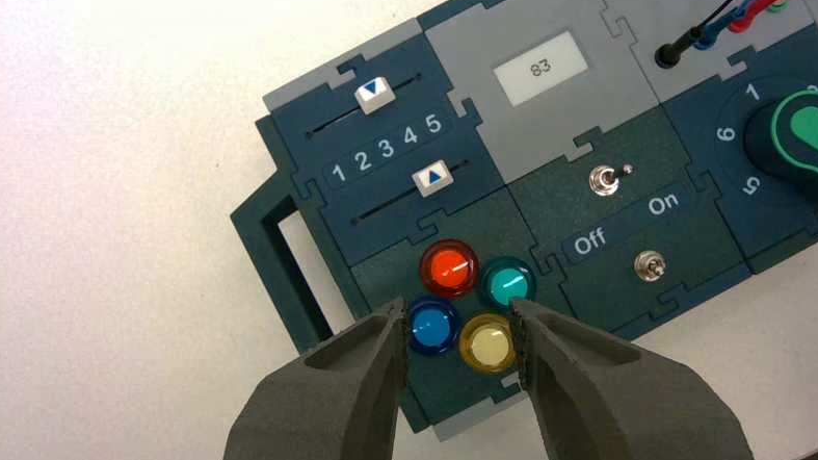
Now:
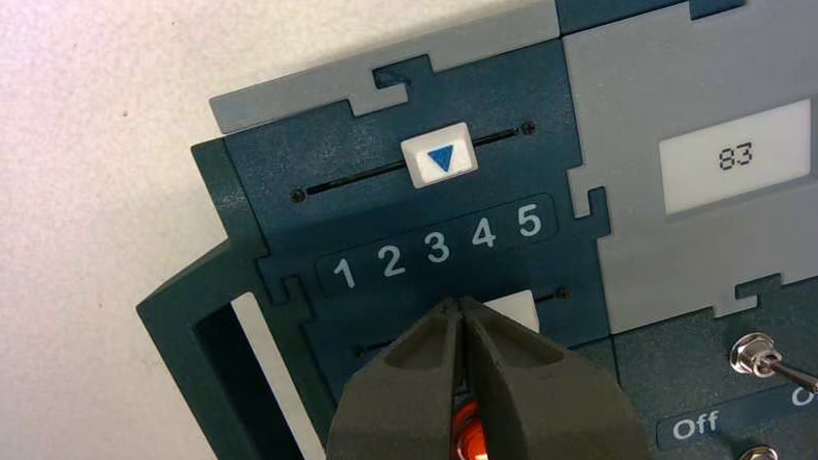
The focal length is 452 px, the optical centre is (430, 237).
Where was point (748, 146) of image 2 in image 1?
[545, 61]
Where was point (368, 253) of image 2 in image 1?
[349, 158]
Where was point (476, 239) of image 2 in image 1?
[406, 139]
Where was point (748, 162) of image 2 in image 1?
[549, 69]
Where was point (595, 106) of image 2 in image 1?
[451, 59]
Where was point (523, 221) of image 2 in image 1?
[430, 124]
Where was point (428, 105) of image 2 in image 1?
[366, 76]
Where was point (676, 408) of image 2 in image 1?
[570, 230]
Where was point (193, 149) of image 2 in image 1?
[256, 123]
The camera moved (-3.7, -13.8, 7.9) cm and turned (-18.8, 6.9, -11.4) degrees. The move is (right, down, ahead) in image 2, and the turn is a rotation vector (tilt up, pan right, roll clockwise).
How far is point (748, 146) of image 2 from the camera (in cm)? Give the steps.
Same point in image 1: (545, 61)
Lens distortion: small
Without the rotation = (545, 61) rotated by (18.8, -6.9, 11.4) degrees = (559, -104)
Shift in y = -104 - 146 = -250 px
Pixels from centre = -104 - 237 = -341 px
Depth = (focal length * move down - pixels from centre * move ahead) / shift = (452 * (-13.8) - (-341) * 7.9) / (-250) = (-6237.6 - (-2693.9)) / (-250) = -3543.7 / (-250) = 14.2 cm
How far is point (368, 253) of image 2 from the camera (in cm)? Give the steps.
Same point in image 1: (349, 158)
Lens distortion: small
Without the rotation = (349, 158) rotated by (18.8, -6.9, 11.4) degrees = (313, -39)
Shift in y = -39 - 253 = -292 px
Pixels from centre = -39 - 237 = -276 px
Depth = (focal length * move down - pixels from centre * move ahead) / shift = (452 * (-13.8) - (-276) * 7.9) / (-292) = (-6237.6 - (-2180.4)) / (-292) = -4057.2 / (-292) = 13.9 cm
